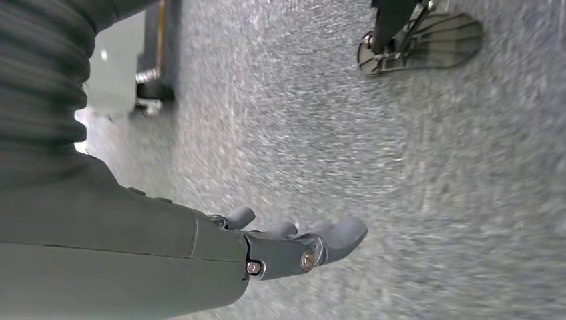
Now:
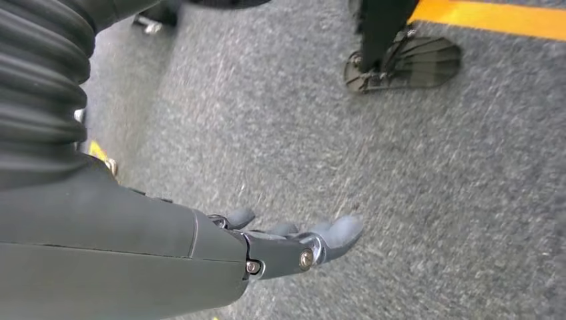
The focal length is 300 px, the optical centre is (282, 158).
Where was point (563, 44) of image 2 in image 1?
out of view
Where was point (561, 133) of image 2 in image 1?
out of view
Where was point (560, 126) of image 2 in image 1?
out of view
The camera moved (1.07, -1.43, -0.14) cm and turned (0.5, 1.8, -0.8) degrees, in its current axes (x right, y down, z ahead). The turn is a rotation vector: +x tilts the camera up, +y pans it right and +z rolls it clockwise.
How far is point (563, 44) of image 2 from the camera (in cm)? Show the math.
In image 1: out of view, so can't triangulate
Depth by eye ~ 25.7 cm
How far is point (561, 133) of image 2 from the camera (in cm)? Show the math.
In image 1: out of view, so can't triangulate
Depth by eye ~ 25.5 cm
